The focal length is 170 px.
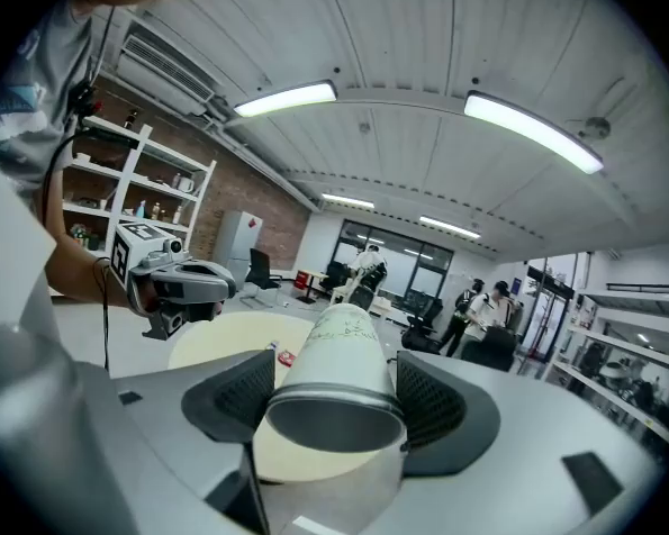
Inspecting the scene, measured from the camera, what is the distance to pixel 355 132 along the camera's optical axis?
1.96 m

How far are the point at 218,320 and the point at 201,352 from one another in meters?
0.26

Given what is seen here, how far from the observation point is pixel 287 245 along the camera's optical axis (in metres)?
5.15

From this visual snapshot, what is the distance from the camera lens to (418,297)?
480.9 cm

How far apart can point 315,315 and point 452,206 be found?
3.47 metres

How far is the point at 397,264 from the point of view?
506.7 cm

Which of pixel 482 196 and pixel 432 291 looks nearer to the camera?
pixel 482 196

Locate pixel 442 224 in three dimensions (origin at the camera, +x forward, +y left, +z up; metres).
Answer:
(3.031, -2.165, 0.871)

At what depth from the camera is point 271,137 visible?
258.4 centimetres

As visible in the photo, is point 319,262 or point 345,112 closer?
point 345,112

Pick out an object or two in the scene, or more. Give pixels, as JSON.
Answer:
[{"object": "paper cup", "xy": [336, 354]}]

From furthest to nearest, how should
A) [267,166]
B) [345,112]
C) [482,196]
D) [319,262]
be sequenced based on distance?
[319,262] → [267,166] → [482,196] → [345,112]

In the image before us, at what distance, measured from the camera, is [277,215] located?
14.219 ft

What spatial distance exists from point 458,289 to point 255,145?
6.03m

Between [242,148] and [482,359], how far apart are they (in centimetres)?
409.1

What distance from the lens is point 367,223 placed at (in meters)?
5.29

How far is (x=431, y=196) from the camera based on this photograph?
9.386 ft

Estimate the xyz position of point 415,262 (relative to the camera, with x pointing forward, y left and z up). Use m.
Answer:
(4.893, -2.463, 0.153)
